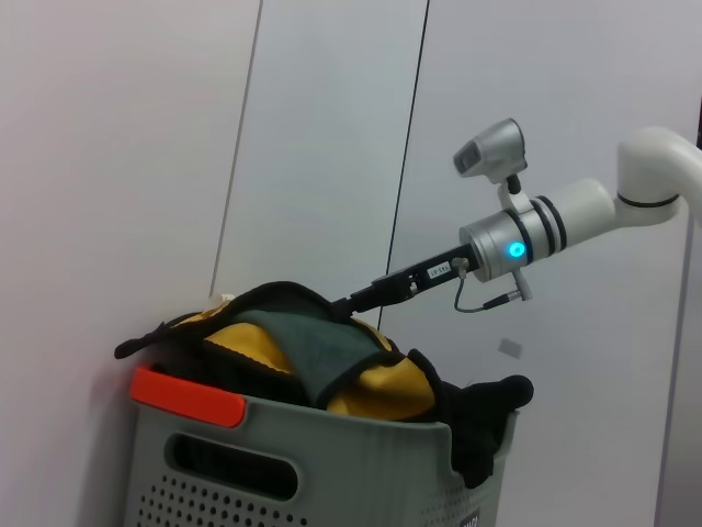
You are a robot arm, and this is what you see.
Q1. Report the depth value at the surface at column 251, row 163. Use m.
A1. 0.674 metres

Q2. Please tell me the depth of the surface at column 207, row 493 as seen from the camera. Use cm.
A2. 48.4 centimetres

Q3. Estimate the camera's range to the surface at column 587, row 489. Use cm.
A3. 85.8 centimetres

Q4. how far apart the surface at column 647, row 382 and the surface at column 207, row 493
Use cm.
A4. 60.1 centimetres

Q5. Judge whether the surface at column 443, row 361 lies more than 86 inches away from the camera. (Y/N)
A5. N

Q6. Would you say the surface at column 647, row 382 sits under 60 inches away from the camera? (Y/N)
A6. Y

